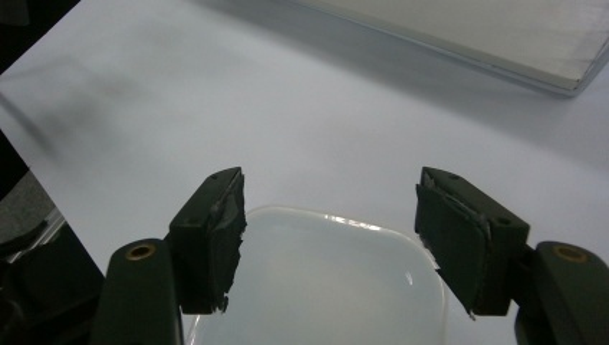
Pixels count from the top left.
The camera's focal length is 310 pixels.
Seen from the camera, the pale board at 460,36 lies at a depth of 0.233 meters.
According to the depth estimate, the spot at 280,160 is 0.257 meters from the camera.
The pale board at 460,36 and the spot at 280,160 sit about 0.166 meters from each other.
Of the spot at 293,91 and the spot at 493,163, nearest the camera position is the spot at 493,163.
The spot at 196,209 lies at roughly 0.076 meters from the camera.
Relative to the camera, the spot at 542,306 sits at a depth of 0.060 meters.
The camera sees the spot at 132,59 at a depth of 0.364 meters.
